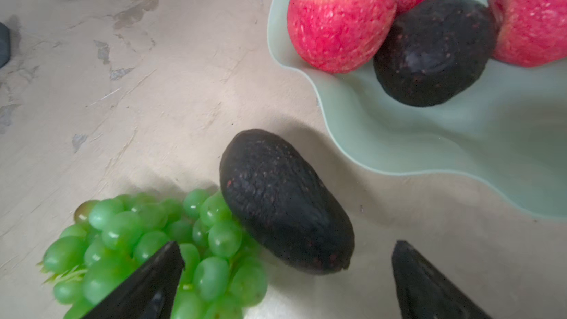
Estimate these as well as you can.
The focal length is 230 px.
Does the red apple near 341,6 appear on the left or right relative to the tool tip?
A) right B) left

A)

what sideways move puts the gripper in line with the dark avocado near 280,200?

0.2 cm left

What's the planar correction from the current tool axis to the fruit bowl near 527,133?
A) 13.8 cm right, 2.5 cm down B) 13.8 cm right, 2.5 cm up C) 13.8 cm left, 2.5 cm up D) 13.8 cm left, 2.5 cm down

B)

For pointing straight at the red apple near 341,6, is the needed shift up or down in the camera frame?
A) down B) up

B)

Along the direction of approach, how far does the red apple near 341,6 lie ahead of the tips?
A) 5.6 cm B) 49.4 cm C) 11.5 cm D) 23.9 cm

A)

how much further does the gripper need to advance to be level with the fruit bowl
A) 5.2 cm B) 0.7 cm C) 1.3 cm D) 2.6 cm

A)

